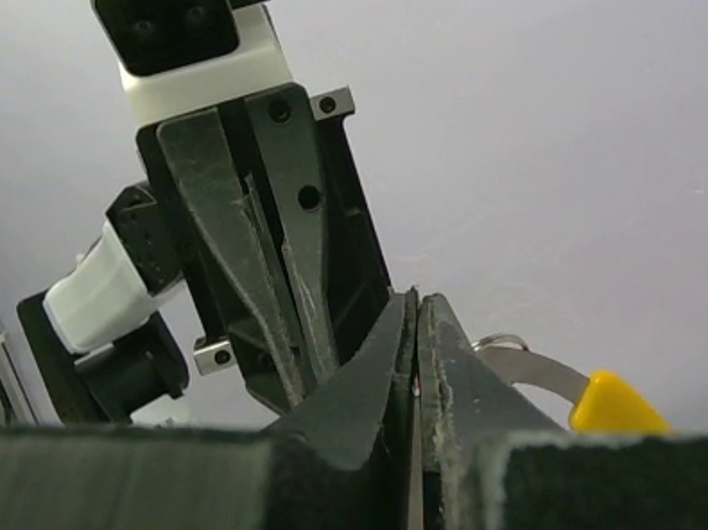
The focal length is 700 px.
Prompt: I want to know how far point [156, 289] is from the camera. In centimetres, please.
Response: 41.1 cm or so.

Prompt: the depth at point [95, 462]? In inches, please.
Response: I'd estimate 1.4 in.

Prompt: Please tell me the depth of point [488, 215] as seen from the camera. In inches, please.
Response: It's 32.2 in away.

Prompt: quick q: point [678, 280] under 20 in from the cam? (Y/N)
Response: N.

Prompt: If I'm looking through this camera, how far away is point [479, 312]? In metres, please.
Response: Roughly 0.837 m from the viewpoint.

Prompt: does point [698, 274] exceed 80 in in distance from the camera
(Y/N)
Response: N.

